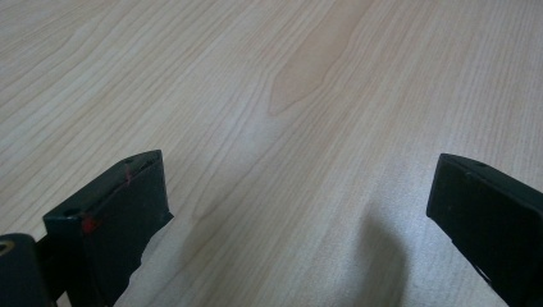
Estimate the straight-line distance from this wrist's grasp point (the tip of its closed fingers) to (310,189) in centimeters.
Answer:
1.1

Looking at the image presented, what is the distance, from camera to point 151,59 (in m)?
0.153

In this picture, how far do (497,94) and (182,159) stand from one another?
160 mm

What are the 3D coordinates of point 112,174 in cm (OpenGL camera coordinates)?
(-4.1, -0.5, -7.1)

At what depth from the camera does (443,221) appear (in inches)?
3.30

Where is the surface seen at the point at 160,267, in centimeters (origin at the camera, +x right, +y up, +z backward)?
(-4.1, -4.3, -10.3)

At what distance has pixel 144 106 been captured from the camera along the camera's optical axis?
0.452ft

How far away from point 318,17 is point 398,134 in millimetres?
89

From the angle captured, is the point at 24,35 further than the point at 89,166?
Yes

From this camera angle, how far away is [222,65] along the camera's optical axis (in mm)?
150

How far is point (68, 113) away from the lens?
13.6cm

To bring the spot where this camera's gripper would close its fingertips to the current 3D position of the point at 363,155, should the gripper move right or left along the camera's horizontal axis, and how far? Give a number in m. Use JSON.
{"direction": "right", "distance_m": 0.031}

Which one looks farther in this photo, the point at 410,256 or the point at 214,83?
the point at 214,83

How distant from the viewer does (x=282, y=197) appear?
0.380 feet

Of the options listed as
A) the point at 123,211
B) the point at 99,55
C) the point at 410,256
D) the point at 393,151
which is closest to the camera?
the point at 123,211

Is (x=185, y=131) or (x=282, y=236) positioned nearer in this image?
(x=282, y=236)

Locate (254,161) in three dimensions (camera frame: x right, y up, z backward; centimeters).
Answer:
(-0.8, -0.4, -12.3)

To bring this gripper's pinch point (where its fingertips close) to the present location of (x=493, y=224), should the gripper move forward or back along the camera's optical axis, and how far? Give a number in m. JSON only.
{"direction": "back", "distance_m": 0.046}

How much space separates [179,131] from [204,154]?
0.059 feet

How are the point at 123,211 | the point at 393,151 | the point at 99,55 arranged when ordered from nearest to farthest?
the point at 123,211 → the point at 393,151 → the point at 99,55

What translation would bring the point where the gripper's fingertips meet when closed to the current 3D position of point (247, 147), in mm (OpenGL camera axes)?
(-20, 10, -13)

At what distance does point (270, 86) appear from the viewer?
143 millimetres

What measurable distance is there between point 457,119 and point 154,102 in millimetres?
149

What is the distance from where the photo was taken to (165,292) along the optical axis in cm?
9.9

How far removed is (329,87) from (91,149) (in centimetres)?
11.8

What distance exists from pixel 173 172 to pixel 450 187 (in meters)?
0.103

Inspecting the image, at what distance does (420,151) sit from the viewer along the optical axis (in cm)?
12.6
